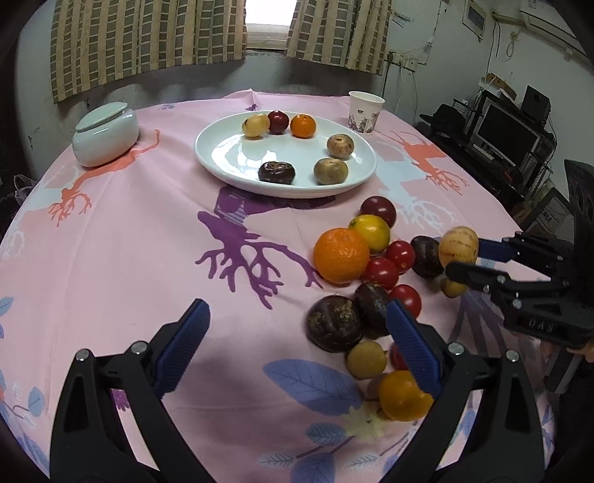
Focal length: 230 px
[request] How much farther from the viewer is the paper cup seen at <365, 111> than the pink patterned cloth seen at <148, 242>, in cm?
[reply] 18.4
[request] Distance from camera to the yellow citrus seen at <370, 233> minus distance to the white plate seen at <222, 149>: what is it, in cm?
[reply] -10.8
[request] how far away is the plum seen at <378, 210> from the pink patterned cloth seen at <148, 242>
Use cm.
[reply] 23.1
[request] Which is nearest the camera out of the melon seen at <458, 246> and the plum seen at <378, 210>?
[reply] melon
